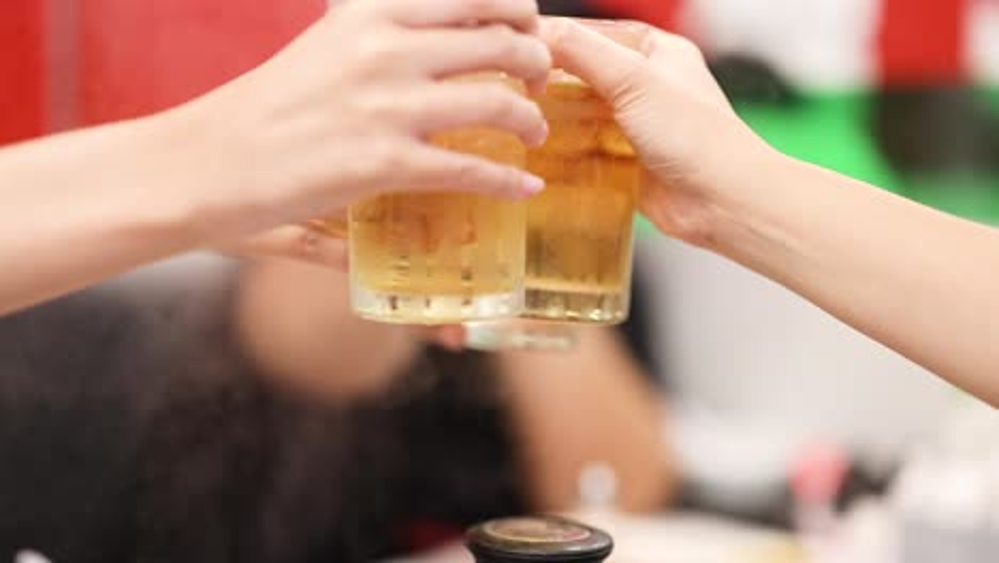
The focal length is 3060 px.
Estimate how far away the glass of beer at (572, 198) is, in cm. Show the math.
Opposite edges: (575, 75), (489, 351)
Actual span ≈ 12.0 cm
Span in pixels = sqrt((575 - 489)^2 + (351 - 75)^2) = 289 px
Depth = focal length * actual span / span in pixels = 3060 * 12.0 / 289 = 127.1 cm
